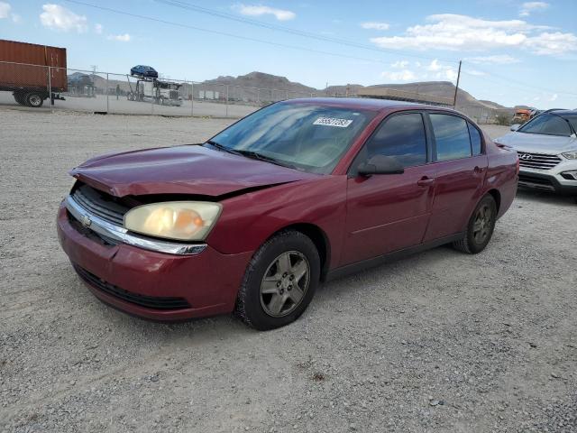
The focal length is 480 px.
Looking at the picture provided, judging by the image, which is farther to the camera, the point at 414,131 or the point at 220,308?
the point at 414,131

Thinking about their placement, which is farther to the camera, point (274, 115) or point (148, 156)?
point (274, 115)

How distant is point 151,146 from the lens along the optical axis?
11.9 m

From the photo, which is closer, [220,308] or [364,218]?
[220,308]

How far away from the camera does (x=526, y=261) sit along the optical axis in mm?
5293

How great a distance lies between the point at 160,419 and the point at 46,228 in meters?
3.31

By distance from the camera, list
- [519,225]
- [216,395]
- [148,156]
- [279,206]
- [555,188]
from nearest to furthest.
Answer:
[216,395] < [279,206] < [148,156] < [519,225] < [555,188]

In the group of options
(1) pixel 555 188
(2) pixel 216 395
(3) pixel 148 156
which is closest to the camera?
(2) pixel 216 395

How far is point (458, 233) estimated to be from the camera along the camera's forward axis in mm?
5000

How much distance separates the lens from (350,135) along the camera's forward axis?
12.3 feet

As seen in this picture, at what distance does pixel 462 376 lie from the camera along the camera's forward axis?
9.68 feet

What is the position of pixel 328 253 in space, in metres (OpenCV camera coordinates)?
(0.29, 0.27, 3.49)

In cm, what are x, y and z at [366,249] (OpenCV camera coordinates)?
(62, 26, 381)

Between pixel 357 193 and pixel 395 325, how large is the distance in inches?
39.8

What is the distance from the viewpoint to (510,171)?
5.63m

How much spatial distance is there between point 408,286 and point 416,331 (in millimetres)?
862

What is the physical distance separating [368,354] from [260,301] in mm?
780

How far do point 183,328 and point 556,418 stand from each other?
2.29m

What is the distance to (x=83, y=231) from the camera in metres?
3.11

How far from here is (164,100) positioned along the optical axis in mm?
30422

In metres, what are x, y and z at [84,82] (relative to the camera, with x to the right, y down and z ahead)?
(-12.26, -8.04, 28.91)

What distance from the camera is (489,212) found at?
540cm

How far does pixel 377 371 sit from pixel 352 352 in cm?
24
